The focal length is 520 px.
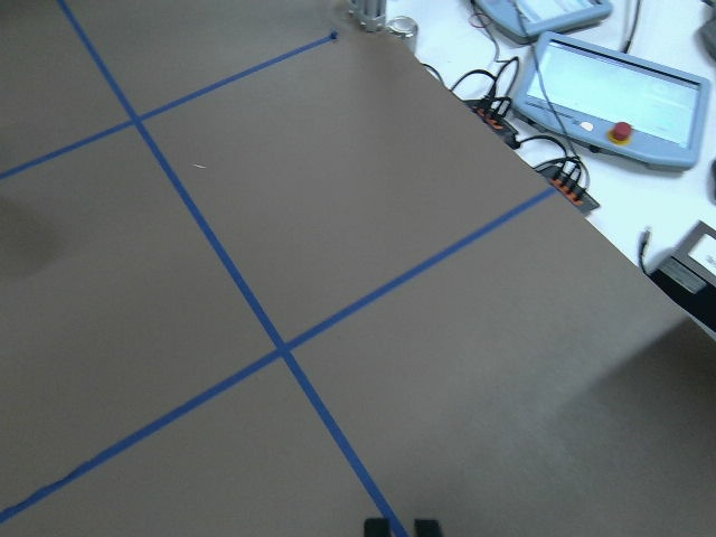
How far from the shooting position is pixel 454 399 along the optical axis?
0.530 metres

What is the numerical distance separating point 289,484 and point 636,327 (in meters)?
0.408

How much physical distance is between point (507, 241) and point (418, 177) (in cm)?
14.0

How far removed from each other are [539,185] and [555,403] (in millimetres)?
284

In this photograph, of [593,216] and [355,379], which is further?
[593,216]

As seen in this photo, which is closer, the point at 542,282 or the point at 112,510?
the point at 112,510

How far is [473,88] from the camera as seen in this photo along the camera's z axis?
0.897m

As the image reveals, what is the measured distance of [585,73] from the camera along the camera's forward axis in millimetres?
883

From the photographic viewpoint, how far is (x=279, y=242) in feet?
2.022

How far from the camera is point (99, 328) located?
0.556m

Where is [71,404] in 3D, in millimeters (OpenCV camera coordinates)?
(-287, 137, 515)

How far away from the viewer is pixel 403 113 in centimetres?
72.6

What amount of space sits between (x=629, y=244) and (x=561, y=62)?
0.357 metres

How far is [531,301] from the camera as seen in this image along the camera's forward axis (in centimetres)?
58.8

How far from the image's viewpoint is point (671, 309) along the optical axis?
58.8cm

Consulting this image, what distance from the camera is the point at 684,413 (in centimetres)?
53.0

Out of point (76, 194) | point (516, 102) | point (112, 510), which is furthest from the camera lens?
point (516, 102)

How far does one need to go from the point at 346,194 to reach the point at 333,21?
13.39 inches

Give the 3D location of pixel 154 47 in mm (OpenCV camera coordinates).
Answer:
(-307, -330, 777)

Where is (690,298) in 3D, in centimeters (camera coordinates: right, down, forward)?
(43.4, 4.1, 67.5)

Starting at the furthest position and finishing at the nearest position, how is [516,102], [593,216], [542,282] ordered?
1. [516,102]
2. [593,216]
3. [542,282]

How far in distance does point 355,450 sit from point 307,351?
0.112 meters
